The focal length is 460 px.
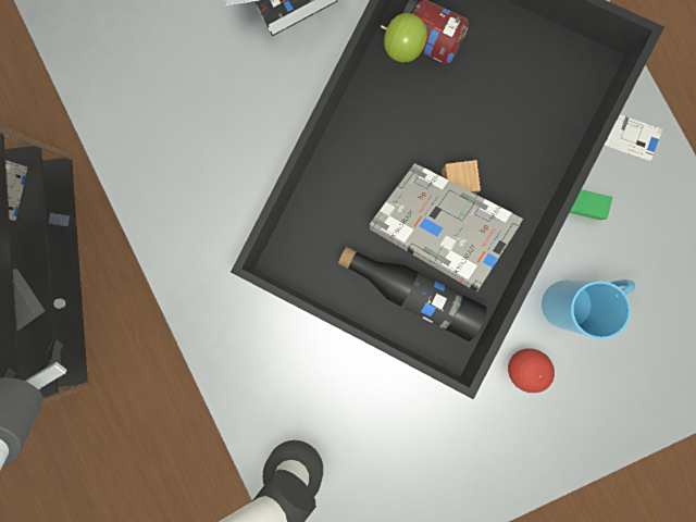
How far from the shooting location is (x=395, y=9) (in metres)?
0.748

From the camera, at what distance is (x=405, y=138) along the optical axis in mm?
741

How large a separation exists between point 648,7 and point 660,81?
9.81 inches

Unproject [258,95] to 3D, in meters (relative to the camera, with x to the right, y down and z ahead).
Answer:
(-0.150, -0.277, 0.760)

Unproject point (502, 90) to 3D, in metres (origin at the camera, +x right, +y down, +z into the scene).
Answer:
(0.250, -0.274, 0.734)

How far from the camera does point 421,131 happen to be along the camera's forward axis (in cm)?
73.9

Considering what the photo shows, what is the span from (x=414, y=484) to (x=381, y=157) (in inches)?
20.81

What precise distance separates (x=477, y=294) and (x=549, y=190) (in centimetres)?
20.0

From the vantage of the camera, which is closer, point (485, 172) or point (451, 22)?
point (451, 22)

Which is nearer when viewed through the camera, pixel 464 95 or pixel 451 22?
pixel 451 22

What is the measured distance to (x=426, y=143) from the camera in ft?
2.423

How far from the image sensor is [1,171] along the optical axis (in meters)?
1.294

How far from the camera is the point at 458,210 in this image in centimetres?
65.4

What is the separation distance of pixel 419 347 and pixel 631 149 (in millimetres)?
460

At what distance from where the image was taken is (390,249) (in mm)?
737

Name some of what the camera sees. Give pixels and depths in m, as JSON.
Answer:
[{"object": "book", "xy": [446, 226], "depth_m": 0.647}, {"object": "bottle", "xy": [420, 294], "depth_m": 0.673}, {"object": "mug", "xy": [591, 307], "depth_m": 0.714}, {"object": "card", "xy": [634, 137], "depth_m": 0.722}]

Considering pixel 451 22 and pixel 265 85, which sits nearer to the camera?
pixel 451 22

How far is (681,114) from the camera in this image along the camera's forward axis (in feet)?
4.865
